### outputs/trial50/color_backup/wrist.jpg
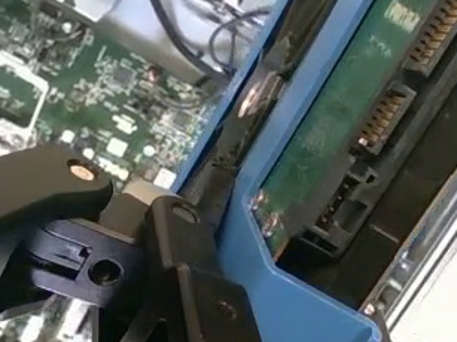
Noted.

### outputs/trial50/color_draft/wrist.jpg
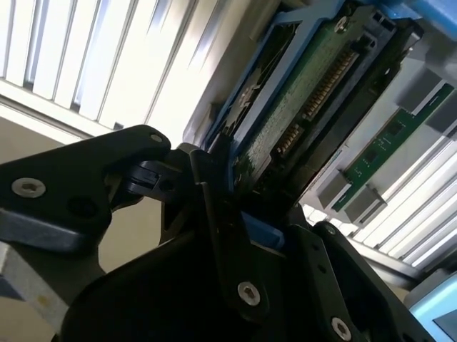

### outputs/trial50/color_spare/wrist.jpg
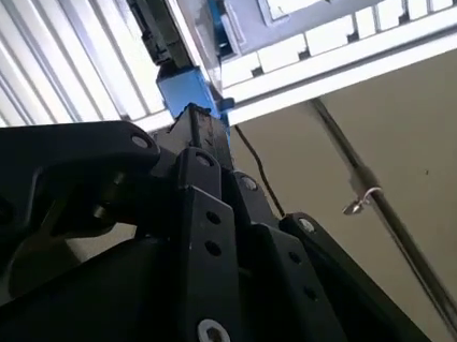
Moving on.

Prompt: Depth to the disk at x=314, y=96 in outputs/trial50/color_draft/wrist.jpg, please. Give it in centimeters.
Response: ~10.6 cm.

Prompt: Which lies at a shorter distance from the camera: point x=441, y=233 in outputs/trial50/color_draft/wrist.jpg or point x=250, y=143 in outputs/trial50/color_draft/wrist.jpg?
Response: Point x=250, y=143 in outputs/trial50/color_draft/wrist.jpg.

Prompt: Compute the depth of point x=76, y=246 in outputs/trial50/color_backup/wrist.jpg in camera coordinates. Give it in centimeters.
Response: ~10.6 cm.

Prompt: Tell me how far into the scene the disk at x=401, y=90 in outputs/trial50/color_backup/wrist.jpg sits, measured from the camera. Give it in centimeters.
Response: ~11.8 cm.

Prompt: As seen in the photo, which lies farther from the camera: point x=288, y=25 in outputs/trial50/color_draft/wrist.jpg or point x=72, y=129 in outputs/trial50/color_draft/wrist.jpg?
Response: Point x=72, y=129 in outputs/trial50/color_draft/wrist.jpg.

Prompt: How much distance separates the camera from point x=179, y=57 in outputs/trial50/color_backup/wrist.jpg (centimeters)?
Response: ~50.7 cm.

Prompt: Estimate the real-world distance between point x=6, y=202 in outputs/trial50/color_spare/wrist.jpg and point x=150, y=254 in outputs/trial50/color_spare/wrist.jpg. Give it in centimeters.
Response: ~2.9 cm.

